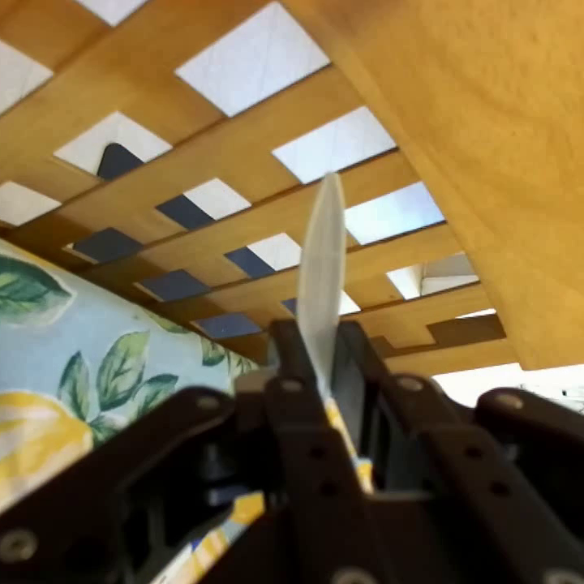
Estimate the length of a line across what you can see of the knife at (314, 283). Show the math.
True size: about 1.3 cm
Opposite edges: (297, 283), (344, 285)
Size in pixels = sqrt((344 - 297)^2 + (285 - 283)^2) = 47 px
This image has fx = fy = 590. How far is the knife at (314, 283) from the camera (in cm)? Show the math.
Depth = focal length * true size / size in pixels = 590 * 1.3 / 47 = 16.3 cm
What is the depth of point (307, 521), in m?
0.08
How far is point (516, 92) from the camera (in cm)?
20.5
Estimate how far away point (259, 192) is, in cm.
26.5
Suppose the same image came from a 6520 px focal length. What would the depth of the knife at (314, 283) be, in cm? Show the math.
Depth = focal length * true size / size in pixels = 6520 * 1.3 / 47 = 180.3 cm
